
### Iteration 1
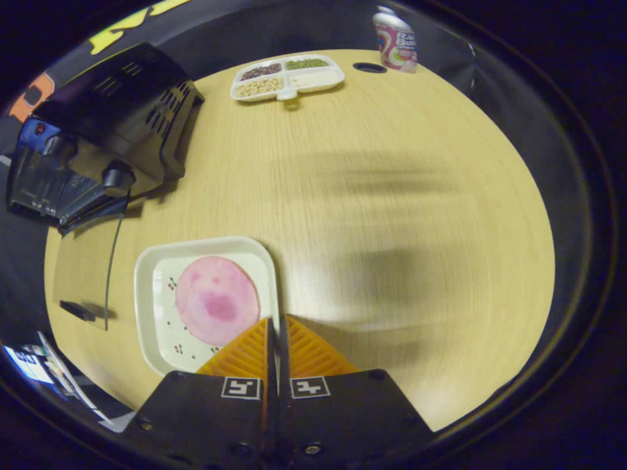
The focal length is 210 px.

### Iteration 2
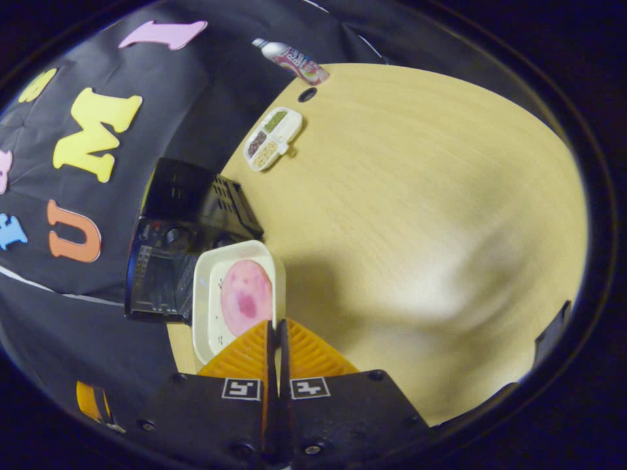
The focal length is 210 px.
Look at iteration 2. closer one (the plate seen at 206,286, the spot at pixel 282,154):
the plate seen at 206,286
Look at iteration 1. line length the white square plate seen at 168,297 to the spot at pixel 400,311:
7.9 inches
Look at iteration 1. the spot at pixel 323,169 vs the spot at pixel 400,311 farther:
the spot at pixel 323,169
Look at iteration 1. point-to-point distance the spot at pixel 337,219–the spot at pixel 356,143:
3.5 inches
